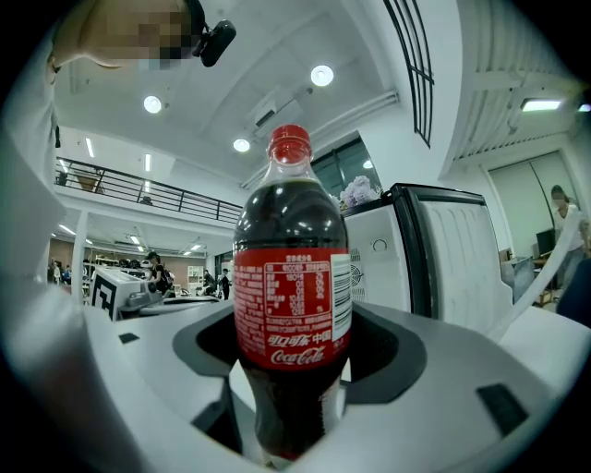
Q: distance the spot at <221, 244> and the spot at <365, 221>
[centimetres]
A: Around 620.3 centimetres, point to point.
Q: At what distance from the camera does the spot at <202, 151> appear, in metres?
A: Its depth is about 3.417 metres.
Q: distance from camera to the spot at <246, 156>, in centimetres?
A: Estimated at 398.9 centimetres.
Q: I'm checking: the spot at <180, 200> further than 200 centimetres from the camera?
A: Yes.
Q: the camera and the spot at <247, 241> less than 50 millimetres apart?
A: No.
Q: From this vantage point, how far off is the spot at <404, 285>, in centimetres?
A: Estimated at 22.0 centimetres.
